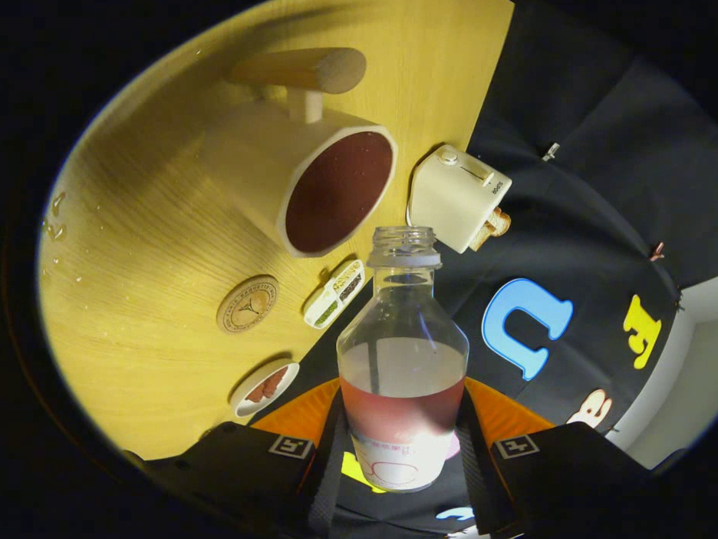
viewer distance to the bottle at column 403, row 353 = 91 mm
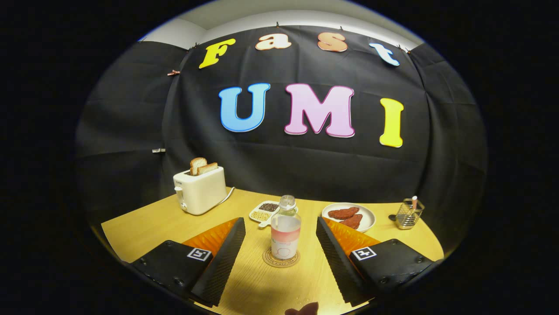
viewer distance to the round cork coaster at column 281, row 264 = 241 mm
